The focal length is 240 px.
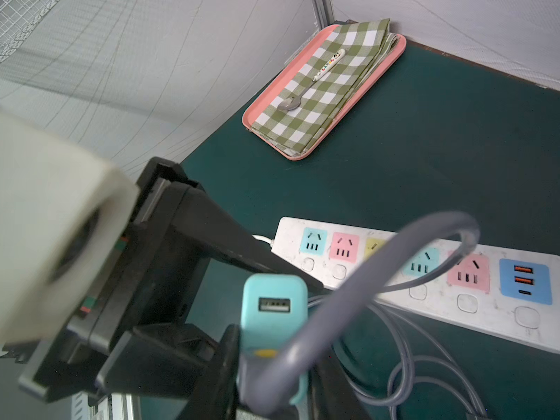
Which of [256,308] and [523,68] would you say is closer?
[256,308]

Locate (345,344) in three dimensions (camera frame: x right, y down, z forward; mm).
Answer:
(79, 151, 292)

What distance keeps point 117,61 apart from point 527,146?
2.264 ft

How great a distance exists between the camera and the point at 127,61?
1.514 feet

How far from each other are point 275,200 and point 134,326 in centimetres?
34.2

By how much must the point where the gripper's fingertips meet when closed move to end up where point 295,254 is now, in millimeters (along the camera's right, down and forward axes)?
(25, 9, 237)

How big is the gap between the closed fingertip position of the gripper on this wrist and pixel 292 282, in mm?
27

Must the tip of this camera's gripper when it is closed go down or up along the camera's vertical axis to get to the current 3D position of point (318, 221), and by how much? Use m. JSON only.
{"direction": "up", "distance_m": 0.033}

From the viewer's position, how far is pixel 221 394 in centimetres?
6.0

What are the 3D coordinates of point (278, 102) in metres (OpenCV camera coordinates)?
(-0.005, -0.225, 0.520)

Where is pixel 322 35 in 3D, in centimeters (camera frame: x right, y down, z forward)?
(9.7, -38.1, 54.9)

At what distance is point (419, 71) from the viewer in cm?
42.9

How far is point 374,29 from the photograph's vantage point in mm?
479

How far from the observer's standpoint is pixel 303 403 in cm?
7.8

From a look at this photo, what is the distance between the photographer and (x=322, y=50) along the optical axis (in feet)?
1.756

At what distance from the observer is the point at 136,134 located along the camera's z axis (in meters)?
0.567

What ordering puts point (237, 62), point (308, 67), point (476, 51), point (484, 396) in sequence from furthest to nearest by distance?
point (237, 62), point (308, 67), point (476, 51), point (484, 396)

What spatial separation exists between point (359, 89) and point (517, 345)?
0.404m

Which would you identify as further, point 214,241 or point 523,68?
point 523,68

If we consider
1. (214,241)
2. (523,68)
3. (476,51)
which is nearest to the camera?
(214,241)

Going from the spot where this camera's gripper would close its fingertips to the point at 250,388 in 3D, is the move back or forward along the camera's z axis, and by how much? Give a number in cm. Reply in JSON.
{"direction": "back", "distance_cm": 2.9}

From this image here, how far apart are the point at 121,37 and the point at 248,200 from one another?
0.382 m

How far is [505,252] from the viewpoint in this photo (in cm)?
25.3

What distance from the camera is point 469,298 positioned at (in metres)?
0.248

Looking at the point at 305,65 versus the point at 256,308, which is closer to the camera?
the point at 256,308

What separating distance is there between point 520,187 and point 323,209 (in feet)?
0.780

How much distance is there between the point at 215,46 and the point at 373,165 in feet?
1.414
